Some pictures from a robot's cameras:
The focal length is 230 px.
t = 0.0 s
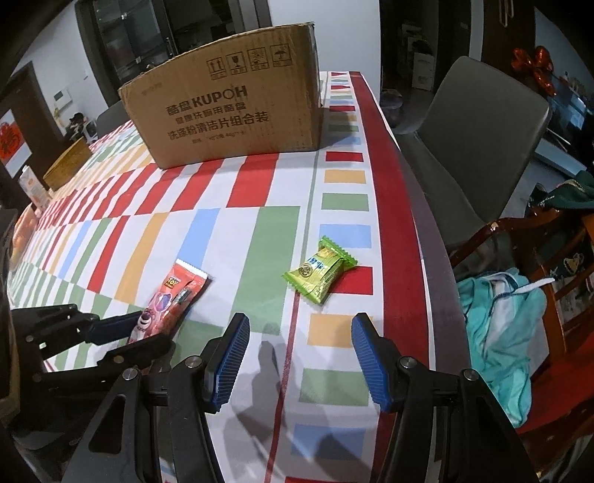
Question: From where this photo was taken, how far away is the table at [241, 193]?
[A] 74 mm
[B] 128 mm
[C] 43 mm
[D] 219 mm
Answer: D

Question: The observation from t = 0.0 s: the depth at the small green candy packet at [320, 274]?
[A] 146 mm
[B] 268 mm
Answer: A

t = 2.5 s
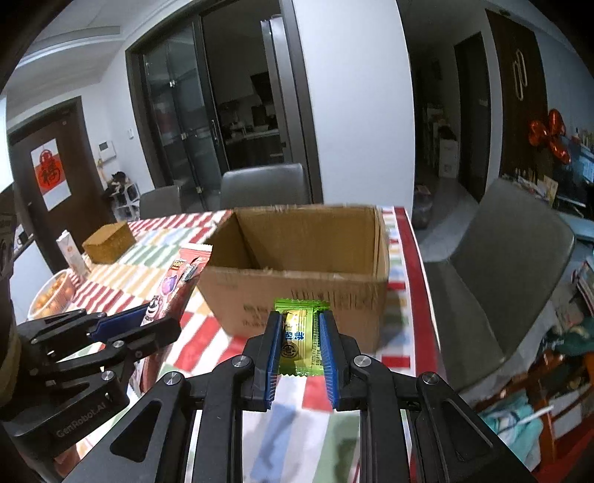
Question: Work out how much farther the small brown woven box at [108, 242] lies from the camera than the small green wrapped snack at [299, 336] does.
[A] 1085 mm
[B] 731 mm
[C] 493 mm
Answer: C

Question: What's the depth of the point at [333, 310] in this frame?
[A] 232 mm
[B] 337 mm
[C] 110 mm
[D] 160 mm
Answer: A

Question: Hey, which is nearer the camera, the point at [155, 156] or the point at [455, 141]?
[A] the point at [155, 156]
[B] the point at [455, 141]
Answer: A

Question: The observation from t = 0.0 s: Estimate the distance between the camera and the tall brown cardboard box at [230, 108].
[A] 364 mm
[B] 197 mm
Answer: B

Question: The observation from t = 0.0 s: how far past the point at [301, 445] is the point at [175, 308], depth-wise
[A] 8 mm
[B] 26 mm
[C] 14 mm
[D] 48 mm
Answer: D

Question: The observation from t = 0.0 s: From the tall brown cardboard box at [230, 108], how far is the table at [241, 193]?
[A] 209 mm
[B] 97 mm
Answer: B

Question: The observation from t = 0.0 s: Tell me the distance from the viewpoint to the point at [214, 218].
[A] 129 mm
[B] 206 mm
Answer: B

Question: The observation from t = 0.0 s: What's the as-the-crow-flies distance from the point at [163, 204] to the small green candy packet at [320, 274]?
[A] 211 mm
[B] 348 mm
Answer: A

